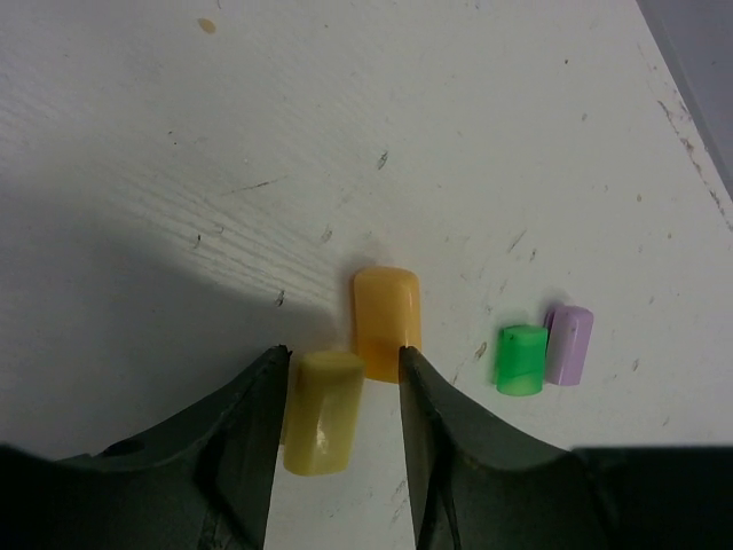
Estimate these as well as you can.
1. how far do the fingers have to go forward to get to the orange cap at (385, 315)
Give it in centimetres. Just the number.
1.2
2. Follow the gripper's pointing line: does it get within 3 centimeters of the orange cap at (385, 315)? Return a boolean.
true
